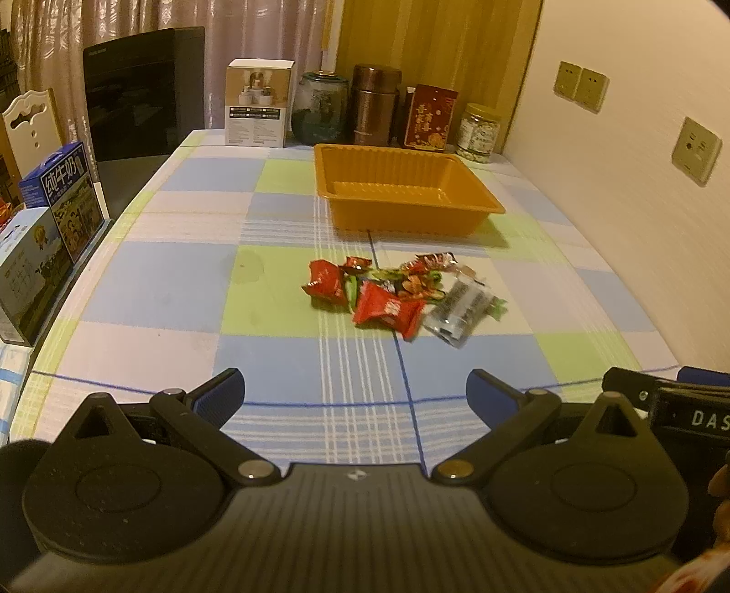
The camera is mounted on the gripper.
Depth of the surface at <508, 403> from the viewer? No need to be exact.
about 97 millimetres
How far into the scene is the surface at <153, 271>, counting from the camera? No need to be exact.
about 359 millimetres
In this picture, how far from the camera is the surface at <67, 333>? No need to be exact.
about 268 millimetres
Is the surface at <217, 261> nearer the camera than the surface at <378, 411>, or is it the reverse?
the surface at <378, 411>
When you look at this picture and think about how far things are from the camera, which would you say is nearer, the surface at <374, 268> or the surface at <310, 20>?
the surface at <374, 268>
